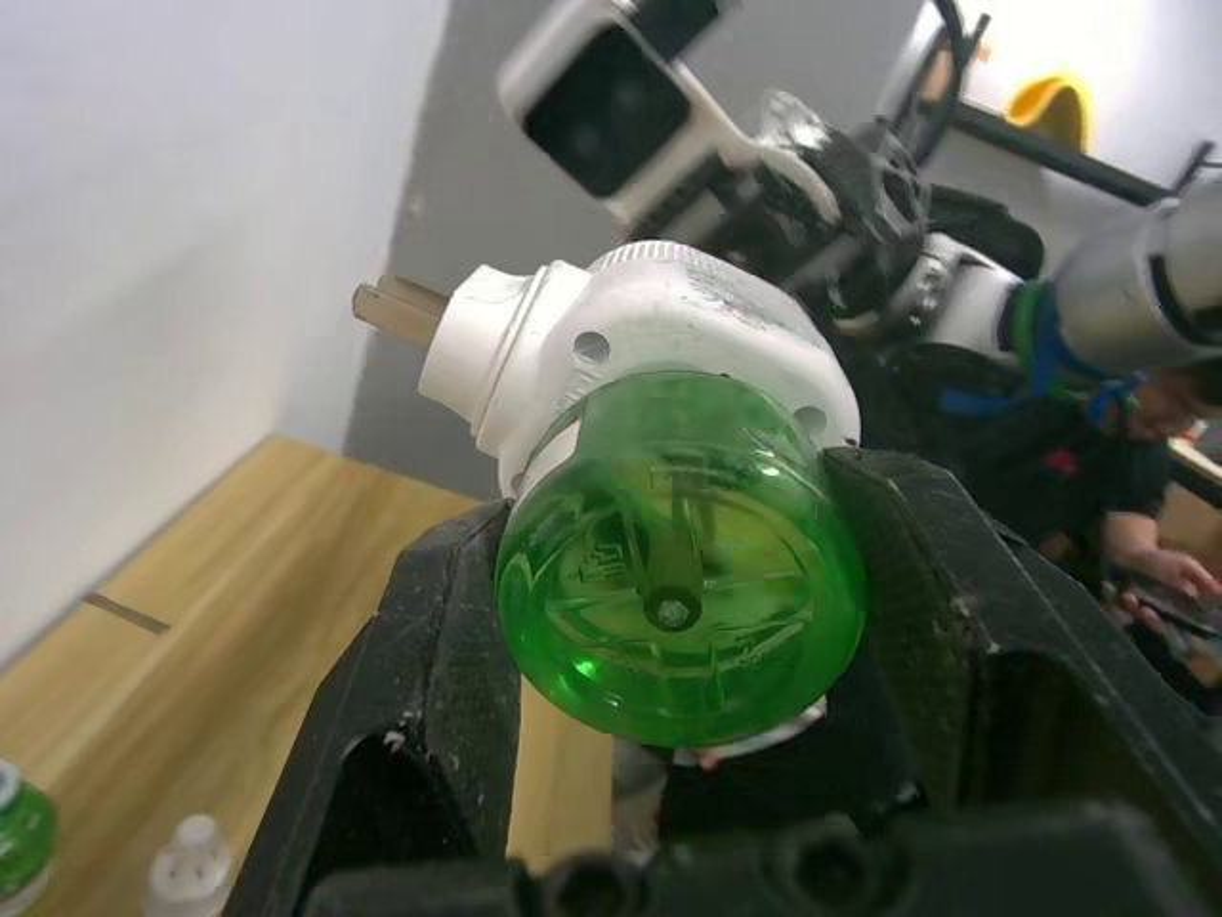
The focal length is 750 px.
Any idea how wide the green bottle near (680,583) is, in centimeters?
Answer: 4.1 cm.
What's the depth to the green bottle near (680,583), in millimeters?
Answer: 86 mm.
